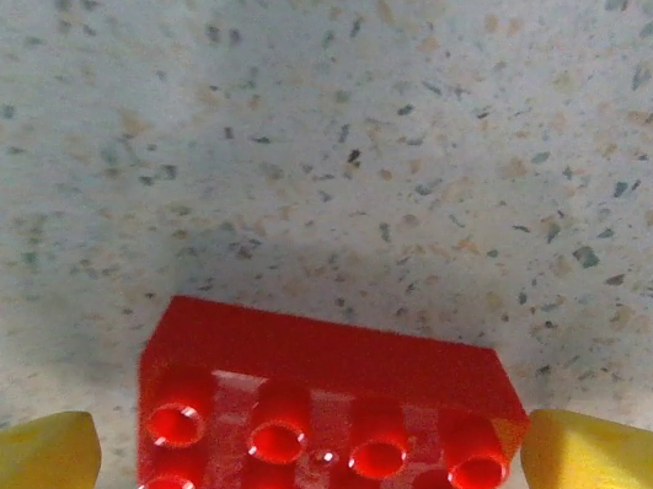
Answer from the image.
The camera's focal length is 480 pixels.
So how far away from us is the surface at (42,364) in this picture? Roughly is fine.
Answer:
10 cm.
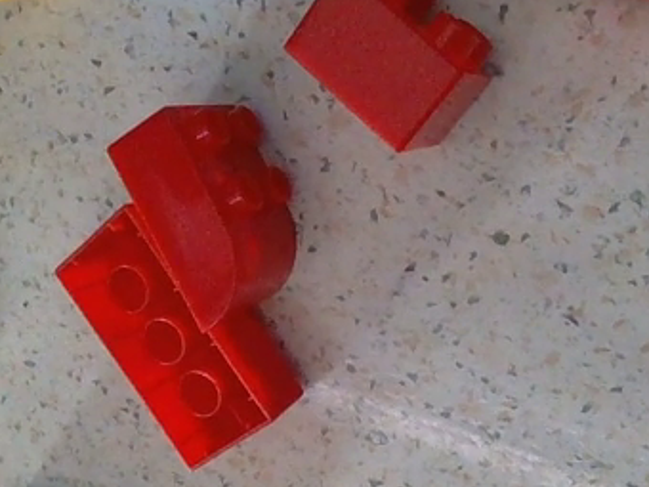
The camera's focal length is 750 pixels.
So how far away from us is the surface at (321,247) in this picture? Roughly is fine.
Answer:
19 cm.
